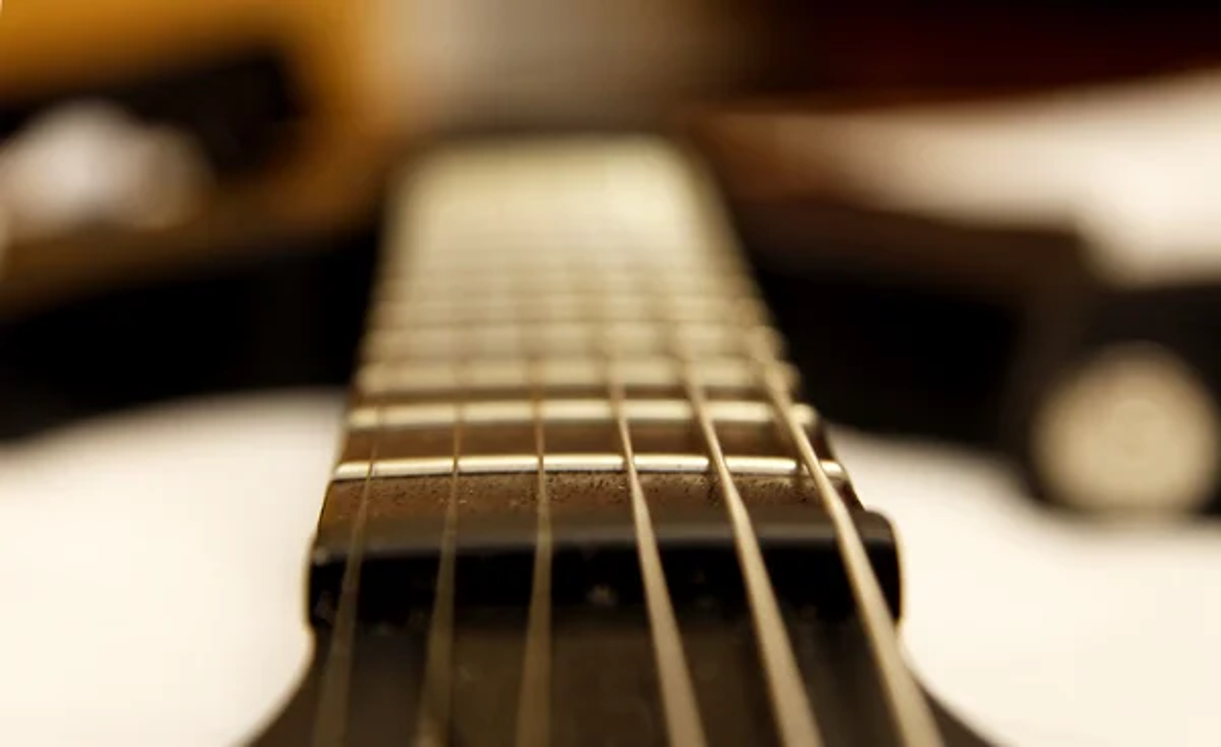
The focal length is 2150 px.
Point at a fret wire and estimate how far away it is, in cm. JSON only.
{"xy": [580, 465], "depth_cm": 19.2}
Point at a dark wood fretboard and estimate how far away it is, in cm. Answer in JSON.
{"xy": [558, 334], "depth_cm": 24.0}
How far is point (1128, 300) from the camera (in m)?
0.26
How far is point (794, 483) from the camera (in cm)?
18.7
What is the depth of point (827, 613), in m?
0.17
